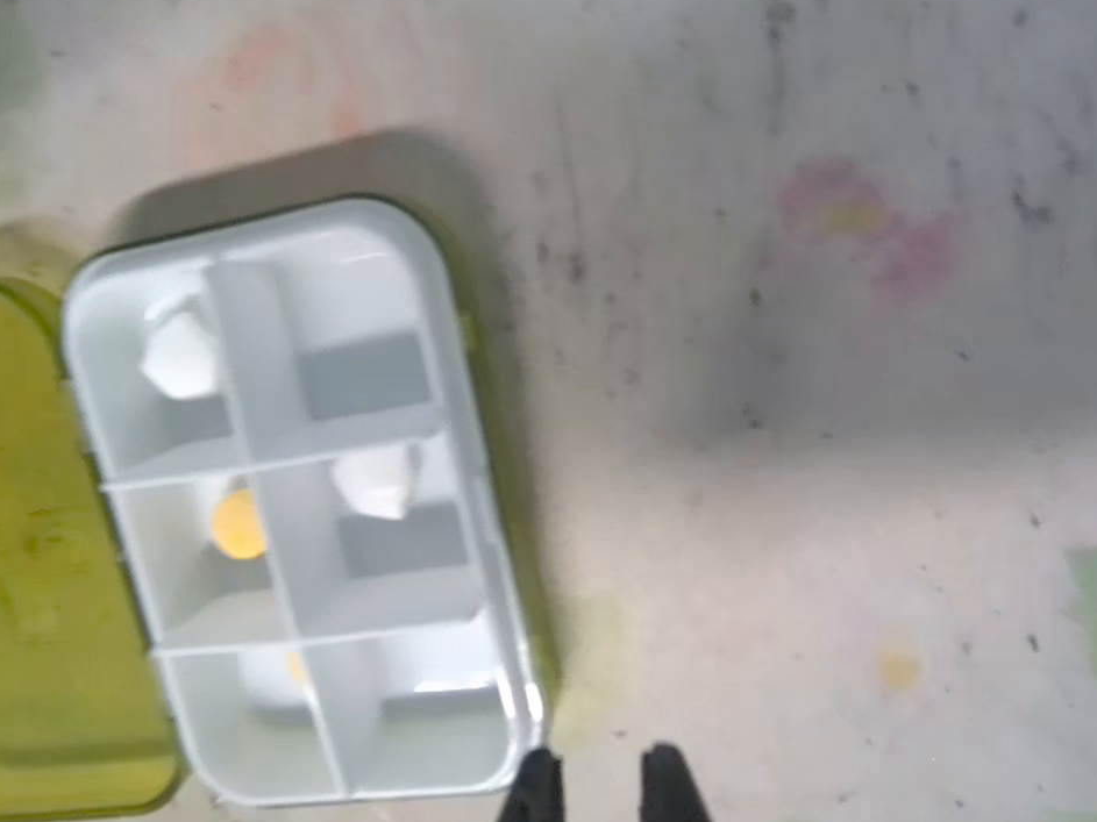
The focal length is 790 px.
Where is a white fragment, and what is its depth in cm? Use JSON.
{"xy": [180, 363], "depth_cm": 13.3}
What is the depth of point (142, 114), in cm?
13.7
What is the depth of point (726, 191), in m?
0.123
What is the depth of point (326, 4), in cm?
12.8
